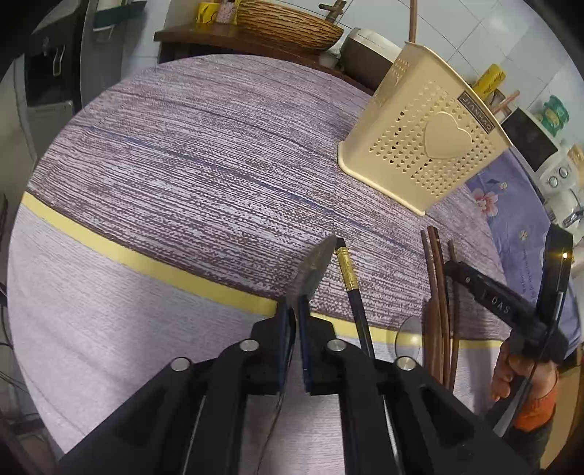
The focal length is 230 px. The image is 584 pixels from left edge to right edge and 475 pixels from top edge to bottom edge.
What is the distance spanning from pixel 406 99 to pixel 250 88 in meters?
0.206

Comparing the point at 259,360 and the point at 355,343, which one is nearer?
the point at 259,360

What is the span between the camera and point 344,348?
71mm

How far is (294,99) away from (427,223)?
24.6 centimetres

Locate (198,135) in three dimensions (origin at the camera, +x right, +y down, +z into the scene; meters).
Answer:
(-0.082, -0.096, 0.167)

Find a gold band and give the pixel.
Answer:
[350,278]

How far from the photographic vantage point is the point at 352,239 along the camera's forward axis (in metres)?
0.177

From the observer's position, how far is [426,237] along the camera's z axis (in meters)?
0.225

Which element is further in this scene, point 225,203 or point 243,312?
point 225,203

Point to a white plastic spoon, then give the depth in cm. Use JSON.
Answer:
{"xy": [409, 329], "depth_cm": 15.7}

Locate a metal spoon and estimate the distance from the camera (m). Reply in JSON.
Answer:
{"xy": [316, 270], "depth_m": 0.143}

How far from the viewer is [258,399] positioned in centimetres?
9.7

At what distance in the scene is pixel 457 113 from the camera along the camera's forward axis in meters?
0.129

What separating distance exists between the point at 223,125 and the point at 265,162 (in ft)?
0.205

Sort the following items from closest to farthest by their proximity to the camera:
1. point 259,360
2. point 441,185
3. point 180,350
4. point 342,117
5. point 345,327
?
point 259,360, point 180,350, point 345,327, point 441,185, point 342,117

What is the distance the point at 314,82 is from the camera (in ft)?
1.132

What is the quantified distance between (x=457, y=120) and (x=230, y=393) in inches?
9.37

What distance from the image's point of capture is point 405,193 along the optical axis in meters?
0.226

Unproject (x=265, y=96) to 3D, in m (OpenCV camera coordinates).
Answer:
(-0.036, -0.193, 0.243)

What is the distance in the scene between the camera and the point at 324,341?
7.9cm
